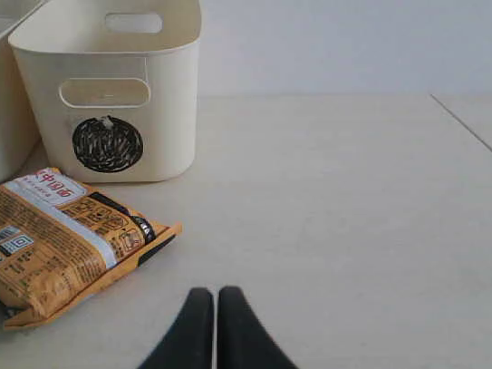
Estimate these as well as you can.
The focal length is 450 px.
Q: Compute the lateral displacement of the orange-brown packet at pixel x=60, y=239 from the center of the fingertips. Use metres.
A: left: 0.119 m
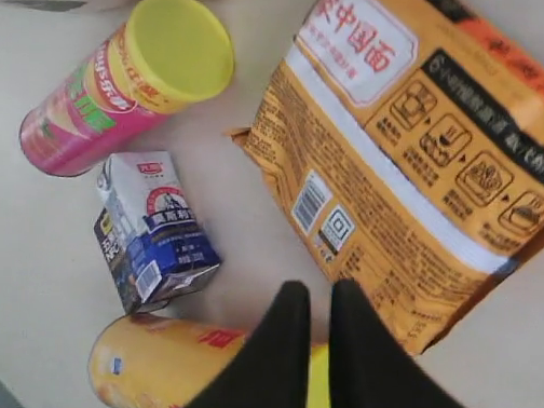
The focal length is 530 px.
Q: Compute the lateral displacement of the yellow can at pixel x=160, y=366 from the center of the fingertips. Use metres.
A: left: 0.093 m
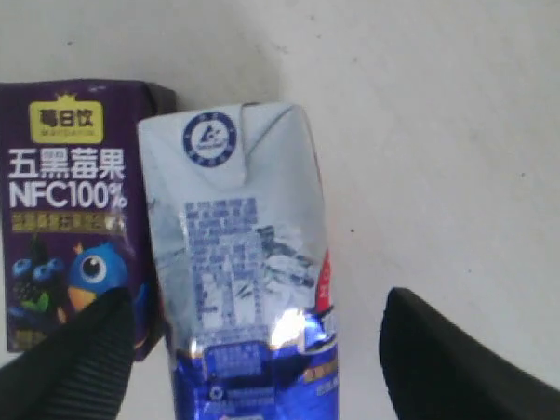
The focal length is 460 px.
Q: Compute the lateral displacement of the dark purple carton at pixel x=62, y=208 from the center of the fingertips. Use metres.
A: left: 0.060 m
